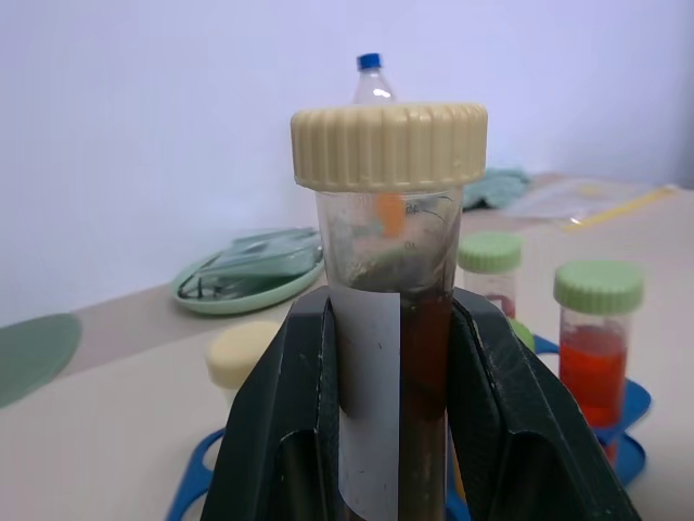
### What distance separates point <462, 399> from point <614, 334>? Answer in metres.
It comes to 0.147 metres.

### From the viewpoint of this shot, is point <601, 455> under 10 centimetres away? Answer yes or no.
Yes

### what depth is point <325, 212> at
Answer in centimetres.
It's 7.6 centimetres away.

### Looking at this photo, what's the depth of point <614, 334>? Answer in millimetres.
The camera is 184 millimetres from point <614, 334>.

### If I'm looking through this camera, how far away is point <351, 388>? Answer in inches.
It's 3.2 inches away.

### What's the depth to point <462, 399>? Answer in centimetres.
Roughly 7.3 centimetres from the viewpoint.

